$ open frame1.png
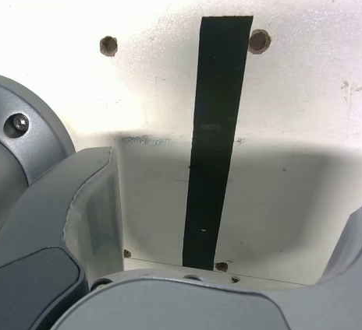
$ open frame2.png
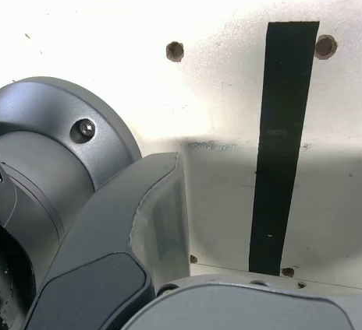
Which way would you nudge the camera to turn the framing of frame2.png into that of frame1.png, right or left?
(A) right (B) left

A

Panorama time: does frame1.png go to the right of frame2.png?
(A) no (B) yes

B

